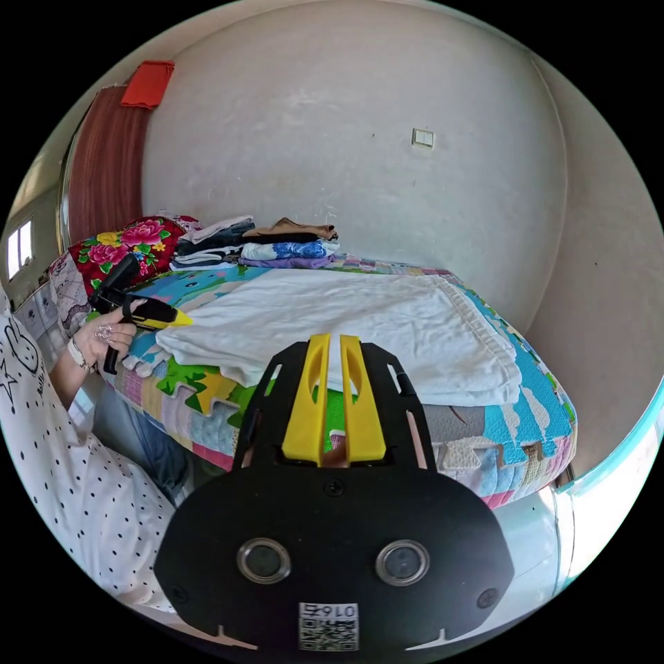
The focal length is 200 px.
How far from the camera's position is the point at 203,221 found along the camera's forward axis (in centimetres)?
108.2

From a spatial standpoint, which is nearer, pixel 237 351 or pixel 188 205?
pixel 237 351

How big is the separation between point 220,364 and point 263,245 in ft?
2.434

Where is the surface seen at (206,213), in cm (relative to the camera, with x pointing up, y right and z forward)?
(90.7, -93.1, 104.9)

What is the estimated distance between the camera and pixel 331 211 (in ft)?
3.332

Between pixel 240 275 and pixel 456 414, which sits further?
pixel 240 275

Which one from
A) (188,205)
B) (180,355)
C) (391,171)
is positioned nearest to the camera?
(180,355)

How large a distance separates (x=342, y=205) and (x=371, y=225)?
20.7cm

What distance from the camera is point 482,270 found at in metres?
1.060

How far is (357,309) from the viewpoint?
1.374 ft

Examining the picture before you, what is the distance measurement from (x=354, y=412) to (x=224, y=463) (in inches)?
11.61

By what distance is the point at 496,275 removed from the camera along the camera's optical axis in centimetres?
105.3

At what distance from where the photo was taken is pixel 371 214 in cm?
99.8

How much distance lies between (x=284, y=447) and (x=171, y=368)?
1.139 ft

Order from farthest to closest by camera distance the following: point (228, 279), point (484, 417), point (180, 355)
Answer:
point (228, 279)
point (180, 355)
point (484, 417)

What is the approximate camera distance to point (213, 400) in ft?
0.790

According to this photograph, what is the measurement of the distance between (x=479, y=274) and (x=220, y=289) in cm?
150.2

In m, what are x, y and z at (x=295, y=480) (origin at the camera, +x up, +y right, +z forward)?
(-0.040, -0.011, 0.046)

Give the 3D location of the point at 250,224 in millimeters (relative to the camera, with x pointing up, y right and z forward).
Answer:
(679, -501, 975)

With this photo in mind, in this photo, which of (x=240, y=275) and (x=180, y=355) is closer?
(x=180, y=355)

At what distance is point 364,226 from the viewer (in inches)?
41.07

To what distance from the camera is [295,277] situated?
23.25 inches

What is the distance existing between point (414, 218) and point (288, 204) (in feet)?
2.525
